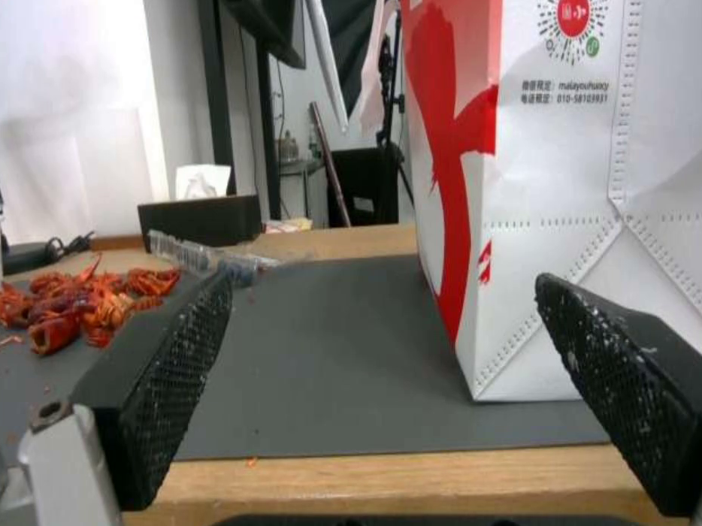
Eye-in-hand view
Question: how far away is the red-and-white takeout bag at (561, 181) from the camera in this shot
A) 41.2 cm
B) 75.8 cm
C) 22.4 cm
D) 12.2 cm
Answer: C) 22.4 cm

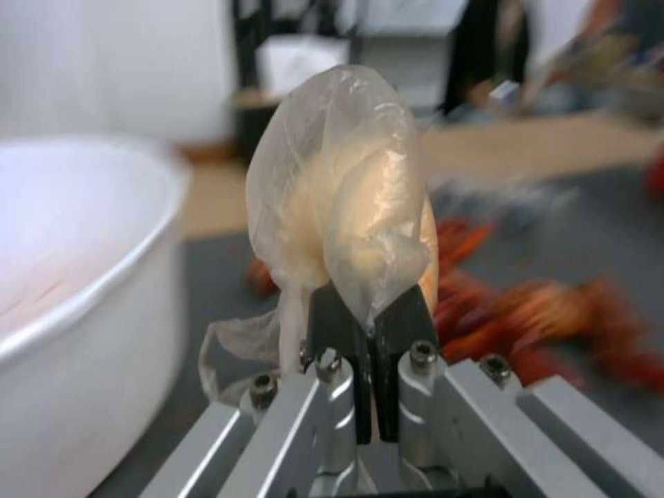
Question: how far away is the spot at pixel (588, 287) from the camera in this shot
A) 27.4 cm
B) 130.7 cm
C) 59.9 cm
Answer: A) 27.4 cm

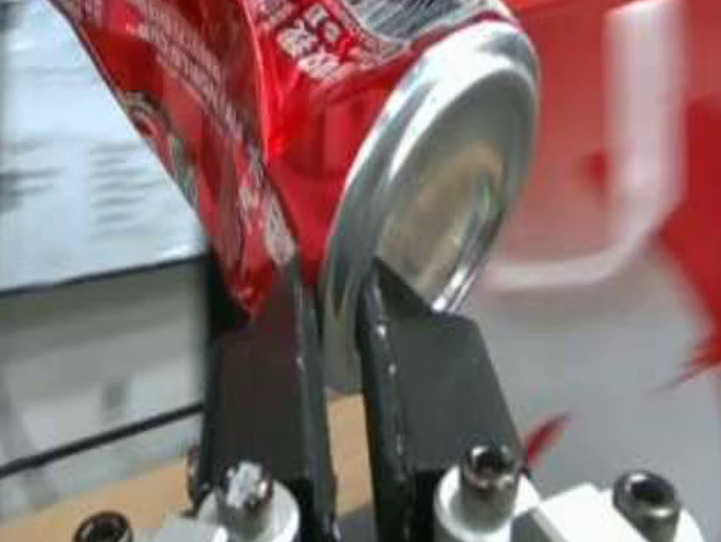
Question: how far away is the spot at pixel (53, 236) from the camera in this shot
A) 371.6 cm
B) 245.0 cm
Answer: B) 245.0 cm

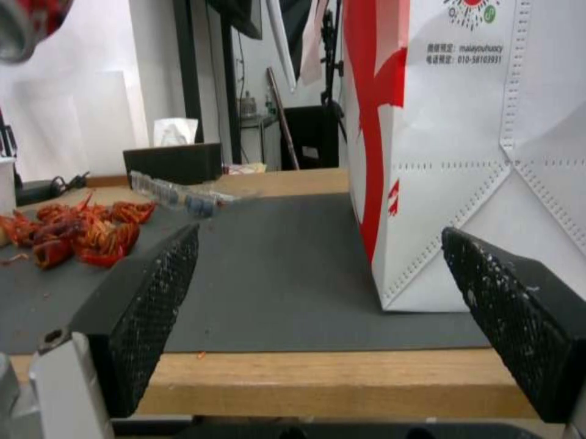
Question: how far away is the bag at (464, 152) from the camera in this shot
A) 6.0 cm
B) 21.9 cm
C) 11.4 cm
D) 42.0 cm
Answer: B) 21.9 cm

